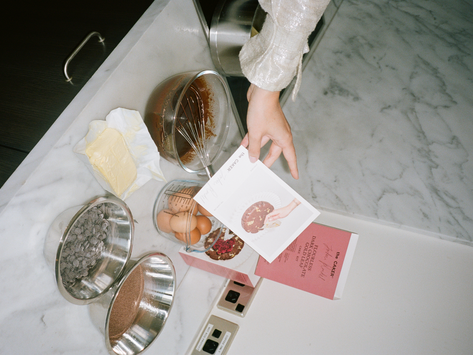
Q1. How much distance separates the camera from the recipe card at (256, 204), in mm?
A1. Roughly 649 millimeters from the viewpoint.

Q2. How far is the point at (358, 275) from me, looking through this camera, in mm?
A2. It's 688 millimeters away.

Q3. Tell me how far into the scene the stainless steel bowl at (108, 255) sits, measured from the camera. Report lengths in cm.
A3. It's about 53.8 centimeters away.

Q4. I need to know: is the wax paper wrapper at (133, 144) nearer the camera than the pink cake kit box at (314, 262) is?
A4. Yes.

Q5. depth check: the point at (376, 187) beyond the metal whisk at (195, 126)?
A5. Yes.

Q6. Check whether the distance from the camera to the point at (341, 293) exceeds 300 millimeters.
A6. Yes.

